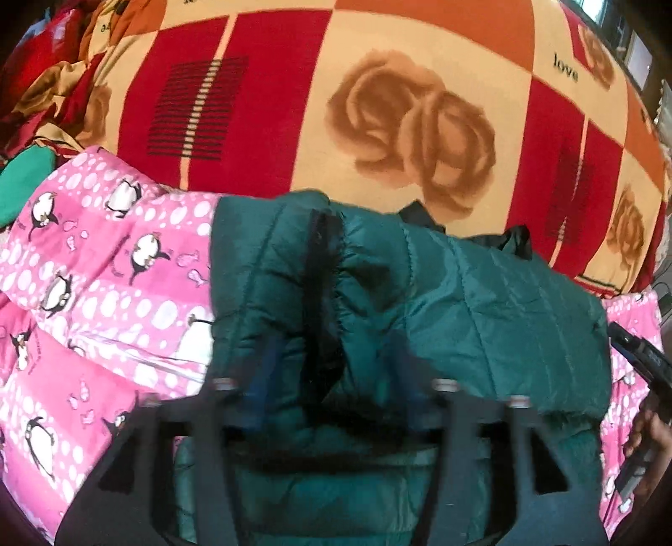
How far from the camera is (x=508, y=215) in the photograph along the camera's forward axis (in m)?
0.264

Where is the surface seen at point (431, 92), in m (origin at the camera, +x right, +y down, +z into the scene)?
(0.106, -0.198, 0.214)

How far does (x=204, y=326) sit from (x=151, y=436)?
4.77 inches

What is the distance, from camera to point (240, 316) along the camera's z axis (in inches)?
4.90

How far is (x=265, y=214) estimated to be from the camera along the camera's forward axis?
6.59 inches

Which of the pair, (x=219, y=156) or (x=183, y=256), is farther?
(x=219, y=156)

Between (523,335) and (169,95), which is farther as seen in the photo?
(169,95)

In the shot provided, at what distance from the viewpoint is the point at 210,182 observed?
261 millimetres

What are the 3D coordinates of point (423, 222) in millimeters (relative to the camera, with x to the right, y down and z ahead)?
(91, -53, 247)

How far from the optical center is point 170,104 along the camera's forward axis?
0.223m

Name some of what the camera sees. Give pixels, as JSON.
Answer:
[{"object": "pink penguin-print quilt", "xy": [105, 294]}]

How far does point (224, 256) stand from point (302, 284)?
2.12 inches

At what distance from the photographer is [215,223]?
0.559 feet

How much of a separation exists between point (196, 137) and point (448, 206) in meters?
0.303

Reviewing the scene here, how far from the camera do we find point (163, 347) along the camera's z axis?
0.482 ft

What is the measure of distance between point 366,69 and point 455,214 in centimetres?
19.1

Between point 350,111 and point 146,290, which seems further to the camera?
point 350,111

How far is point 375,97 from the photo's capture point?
0.730 ft
